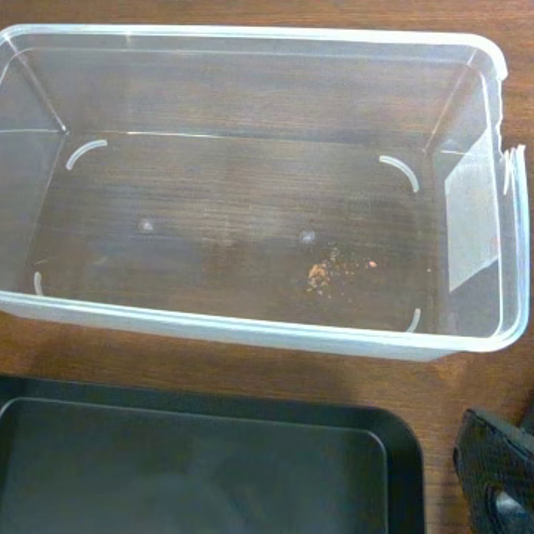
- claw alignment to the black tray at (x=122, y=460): Left: 6.5 centimetres, then down: 16.7 centimetres.
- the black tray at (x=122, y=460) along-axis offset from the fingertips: 14.5 centimetres.
